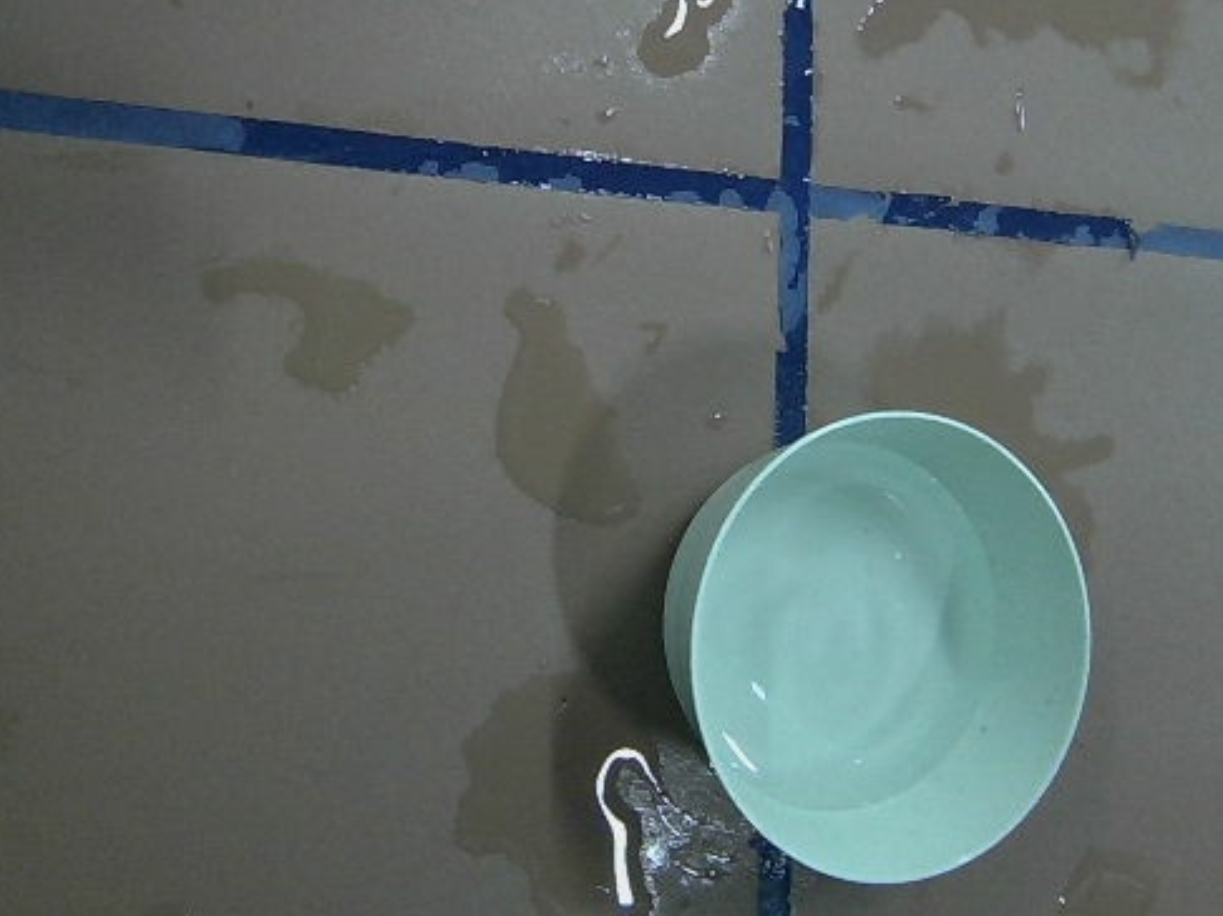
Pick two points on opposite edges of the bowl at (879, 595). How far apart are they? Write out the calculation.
True size ≈ 11.6 cm
Opposite edges: (790, 447), (989, 845)
Size in pixels = √((989 − 790)² + (845 − 447)²) = 445 px
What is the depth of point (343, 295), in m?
0.31
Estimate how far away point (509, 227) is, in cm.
32.4
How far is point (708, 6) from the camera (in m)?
0.35
